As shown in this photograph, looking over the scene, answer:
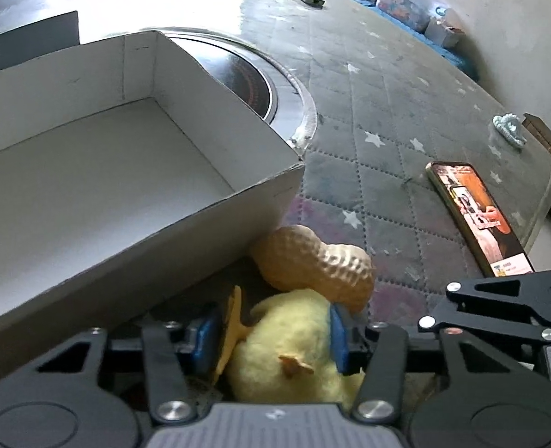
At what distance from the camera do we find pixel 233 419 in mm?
59

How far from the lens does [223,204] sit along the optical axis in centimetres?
15.1

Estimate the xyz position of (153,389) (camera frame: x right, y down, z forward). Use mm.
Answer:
(-27, 37, 67)

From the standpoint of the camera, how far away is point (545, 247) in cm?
149.1

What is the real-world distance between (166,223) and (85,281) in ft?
0.319

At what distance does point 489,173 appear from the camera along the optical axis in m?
0.373

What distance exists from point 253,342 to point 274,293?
0.063 m

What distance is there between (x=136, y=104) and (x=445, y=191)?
0.296 m

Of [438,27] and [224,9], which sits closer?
[224,9]

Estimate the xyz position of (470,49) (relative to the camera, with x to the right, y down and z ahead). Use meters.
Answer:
(1.303, -1.168, 1.819)

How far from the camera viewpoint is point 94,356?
7.5cm

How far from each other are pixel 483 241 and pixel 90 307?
304 millimetres

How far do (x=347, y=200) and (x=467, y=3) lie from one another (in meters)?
2.341

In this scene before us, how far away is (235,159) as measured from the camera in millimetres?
226

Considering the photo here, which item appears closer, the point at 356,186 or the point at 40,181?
the point at 40,181

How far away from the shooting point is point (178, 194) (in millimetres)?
229

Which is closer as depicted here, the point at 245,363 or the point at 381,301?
the point at 245,363

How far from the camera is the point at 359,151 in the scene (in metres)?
0.315

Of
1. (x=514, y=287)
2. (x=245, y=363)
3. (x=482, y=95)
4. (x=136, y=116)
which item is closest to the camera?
(x=245, y=363)

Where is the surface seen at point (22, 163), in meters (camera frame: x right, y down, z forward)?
(-0.193, -0.047, 0.209)

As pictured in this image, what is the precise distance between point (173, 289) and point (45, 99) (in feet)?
0.610

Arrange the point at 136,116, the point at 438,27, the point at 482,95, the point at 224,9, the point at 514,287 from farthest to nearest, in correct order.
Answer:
the point at 438,27 → the point at 482,95 → the point at 224,9 → the point at 136,116 → the point at 514,287

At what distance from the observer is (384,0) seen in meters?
1.851
